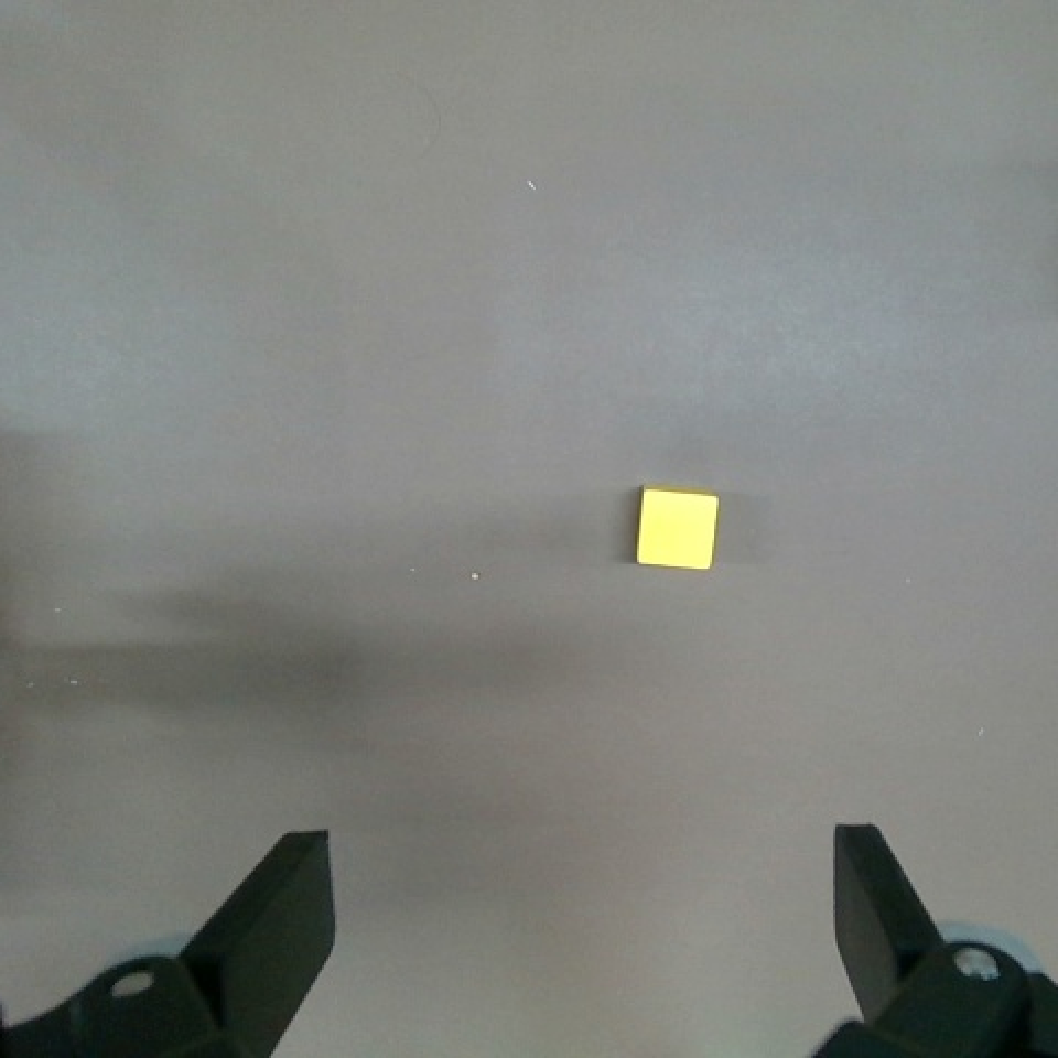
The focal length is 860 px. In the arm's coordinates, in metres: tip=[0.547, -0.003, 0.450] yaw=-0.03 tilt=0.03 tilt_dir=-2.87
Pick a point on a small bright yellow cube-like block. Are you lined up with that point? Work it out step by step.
Small bright yellow cube-like block: at (675, 516)
Where the gripper would land: (636, 537)
Offset right in the image ≈ 0.026 m
Offset up in the image ≈ 0.019 m
Image right, in the arm's axes = (cos(yaw), sin(yaw)) = (cos(-0.03), sin(-0.03)) = (1.000, -0.030)
Image up, in the arm's axes = (-sin(yaw), cos(yaw)) = (0.030, 1.000)
Move = offset right × image right + offset up × image up = 0.026 × (1.000, -0.030) + 0.019 × (0.030, 1.000) = (0.027, 0.018) m
New position = tip + move = (0.547, -0.003) + (0.027, 0.018) = (0.574, 0.015) m
Distance to move = √(0.027² + 0.018²) = 0.032 m
Lined up (within 0.02 m)? 0.032 ≥ 0.02, so no
